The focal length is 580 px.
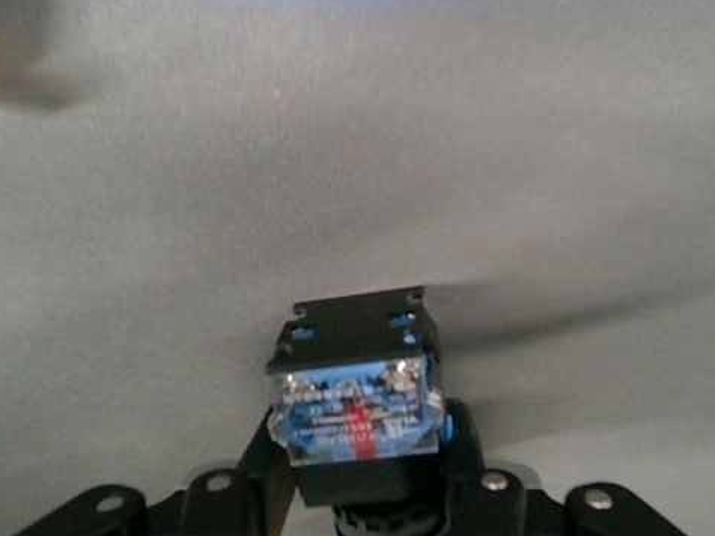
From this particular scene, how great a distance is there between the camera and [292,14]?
0.109 m

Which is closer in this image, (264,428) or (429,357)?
(429,357)

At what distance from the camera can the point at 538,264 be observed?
0.133 m

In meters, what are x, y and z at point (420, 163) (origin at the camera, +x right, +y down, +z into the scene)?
(0.013, -0.022, 0.123)

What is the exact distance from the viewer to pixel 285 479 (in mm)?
145

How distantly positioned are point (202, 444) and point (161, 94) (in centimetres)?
9.8

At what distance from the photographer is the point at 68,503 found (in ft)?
0.379

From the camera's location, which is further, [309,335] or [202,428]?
[202,428]

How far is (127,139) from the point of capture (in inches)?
4.87

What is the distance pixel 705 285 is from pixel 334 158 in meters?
0.092

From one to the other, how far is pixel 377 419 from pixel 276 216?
0.050 m

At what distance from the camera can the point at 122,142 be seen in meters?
0.124

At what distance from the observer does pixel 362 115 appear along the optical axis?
118 millimetres

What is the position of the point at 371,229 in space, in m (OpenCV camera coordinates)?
(0.003, -0.009, 0.131)

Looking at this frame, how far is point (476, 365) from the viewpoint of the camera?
148 mm

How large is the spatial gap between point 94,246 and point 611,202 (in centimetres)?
11.7

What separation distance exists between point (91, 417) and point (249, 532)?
8.0 centimetres

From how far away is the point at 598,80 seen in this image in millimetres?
111

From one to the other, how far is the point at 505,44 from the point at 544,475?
0.396ft

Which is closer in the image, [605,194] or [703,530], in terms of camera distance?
[605,194]

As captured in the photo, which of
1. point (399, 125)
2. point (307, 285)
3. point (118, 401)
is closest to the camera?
point (399, 125)

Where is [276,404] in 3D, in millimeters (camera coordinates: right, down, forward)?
(-17, 29, 129)

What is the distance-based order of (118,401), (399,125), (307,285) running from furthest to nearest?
(118,401), (307,285), (399,125)
